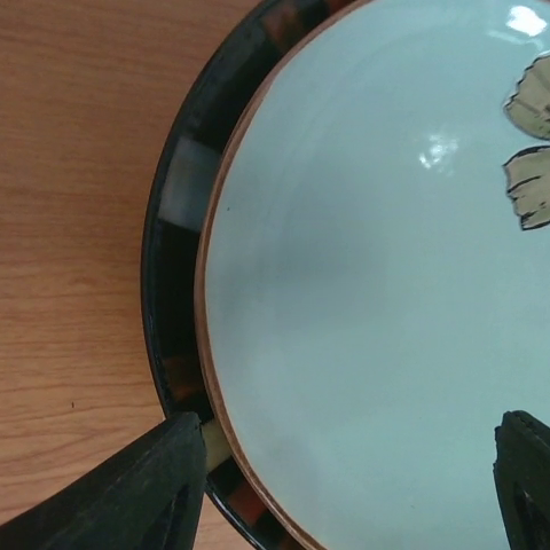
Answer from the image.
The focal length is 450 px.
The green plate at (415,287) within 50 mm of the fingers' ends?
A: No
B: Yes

A

